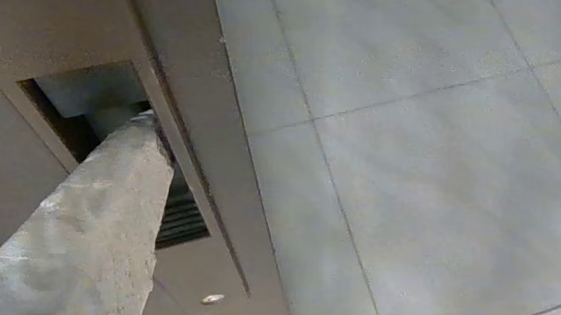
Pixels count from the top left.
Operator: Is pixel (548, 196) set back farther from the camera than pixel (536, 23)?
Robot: nope
